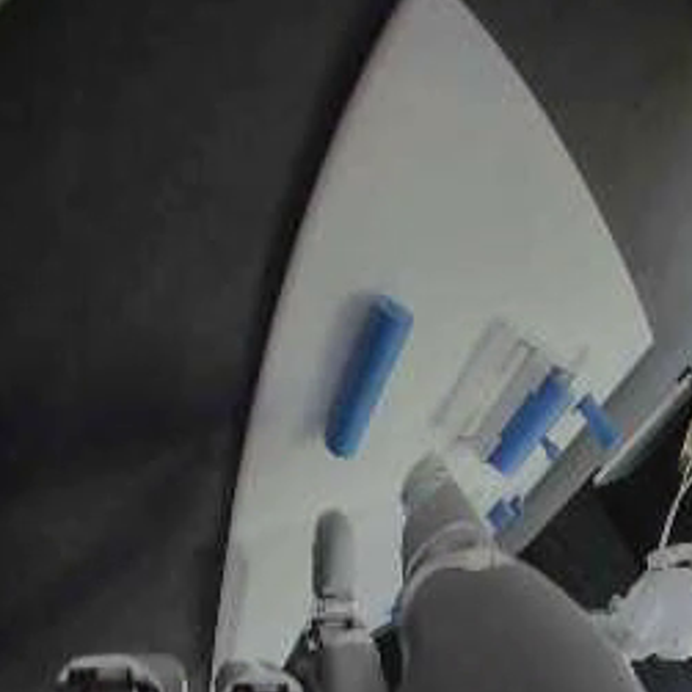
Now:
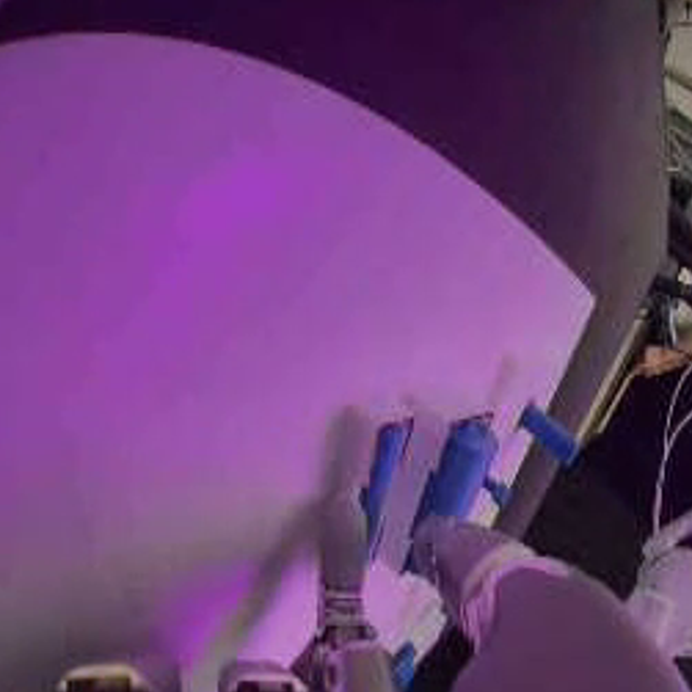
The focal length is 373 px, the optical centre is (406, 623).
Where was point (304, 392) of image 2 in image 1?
[486, 290]
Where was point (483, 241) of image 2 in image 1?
[595, 257]
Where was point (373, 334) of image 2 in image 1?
[526, 280]
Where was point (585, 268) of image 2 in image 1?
[647, 300]
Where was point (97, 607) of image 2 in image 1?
[346, 331]
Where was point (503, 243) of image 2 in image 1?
[605, 264]
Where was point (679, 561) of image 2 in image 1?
[676, 575]
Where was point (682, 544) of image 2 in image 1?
[680, 564]
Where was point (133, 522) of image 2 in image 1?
[391, 295]
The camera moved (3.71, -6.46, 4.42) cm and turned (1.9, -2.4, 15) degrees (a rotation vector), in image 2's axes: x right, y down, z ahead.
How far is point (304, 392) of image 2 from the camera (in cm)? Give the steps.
Match in image 1: (486, 290)
Lens distortion: too large to triangulate
Depth by eye: about 9.1 cm
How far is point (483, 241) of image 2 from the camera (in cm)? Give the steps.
Match in image 1: (595, 257)
Lens distortion: too large to triangulate
Depth by eye: about 11.0 cm
